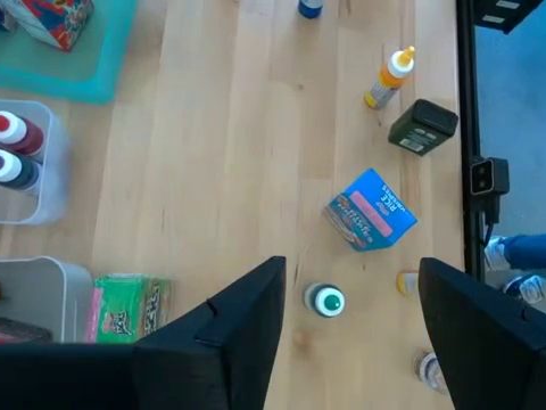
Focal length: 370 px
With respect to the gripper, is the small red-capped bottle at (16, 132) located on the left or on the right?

Left

